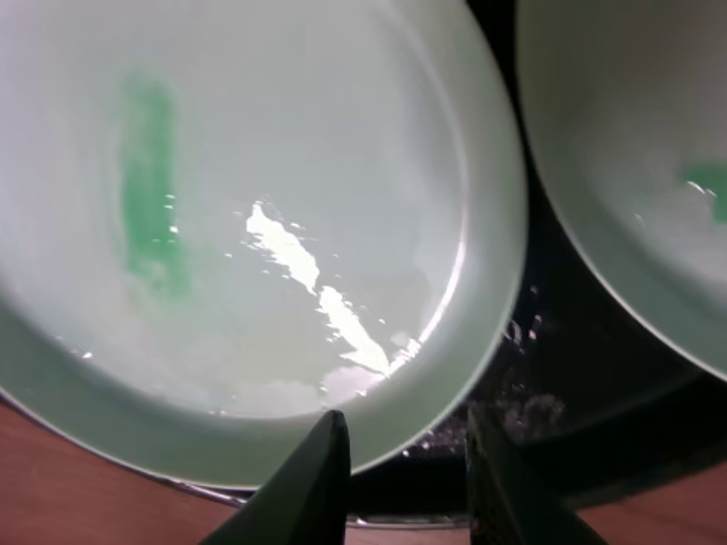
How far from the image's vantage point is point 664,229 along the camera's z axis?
0.12 m

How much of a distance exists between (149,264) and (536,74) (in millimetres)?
129

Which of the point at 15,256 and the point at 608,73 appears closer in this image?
the point at 608,73

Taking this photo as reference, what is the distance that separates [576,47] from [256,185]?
9.3 centimetres

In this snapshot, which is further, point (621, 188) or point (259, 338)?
point (259, 338)

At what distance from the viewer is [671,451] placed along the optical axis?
144 millimetres

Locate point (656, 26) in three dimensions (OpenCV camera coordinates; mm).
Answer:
(68, -57, 109)

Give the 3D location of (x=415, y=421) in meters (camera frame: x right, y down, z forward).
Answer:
(0.017, 0.046, 0.152)

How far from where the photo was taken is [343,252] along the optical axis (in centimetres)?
15.0

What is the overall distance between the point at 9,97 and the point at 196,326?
86 mm

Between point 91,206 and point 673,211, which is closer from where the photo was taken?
point 673,211

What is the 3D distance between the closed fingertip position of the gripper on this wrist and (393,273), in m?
0.07

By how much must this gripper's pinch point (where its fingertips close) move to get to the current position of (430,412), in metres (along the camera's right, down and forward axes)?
(0.014, 0.009, 0.055)

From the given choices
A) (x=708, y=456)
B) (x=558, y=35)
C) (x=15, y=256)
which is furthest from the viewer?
(x=15, y=256)

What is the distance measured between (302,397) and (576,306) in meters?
0.10

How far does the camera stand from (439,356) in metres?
0.15

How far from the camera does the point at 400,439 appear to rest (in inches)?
6.02

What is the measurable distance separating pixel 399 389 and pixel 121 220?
0.339 ft

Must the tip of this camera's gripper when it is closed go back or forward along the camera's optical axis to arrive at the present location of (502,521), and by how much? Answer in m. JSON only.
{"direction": "back", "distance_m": 0.032}

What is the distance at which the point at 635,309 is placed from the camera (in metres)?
0.12

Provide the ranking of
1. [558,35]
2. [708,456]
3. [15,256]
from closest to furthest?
[558,35] < [708,456] < [15,256]

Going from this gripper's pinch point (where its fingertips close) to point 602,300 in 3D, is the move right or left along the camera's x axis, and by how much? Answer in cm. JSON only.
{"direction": "right", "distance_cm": 6.5}

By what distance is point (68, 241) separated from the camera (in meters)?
0.17

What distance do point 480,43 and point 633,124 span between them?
0.04m

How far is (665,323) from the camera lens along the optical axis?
12.0 cm

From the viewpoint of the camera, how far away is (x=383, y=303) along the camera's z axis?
155mm

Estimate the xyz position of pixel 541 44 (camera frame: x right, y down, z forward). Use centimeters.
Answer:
(4.1, -5.2, 11.0)
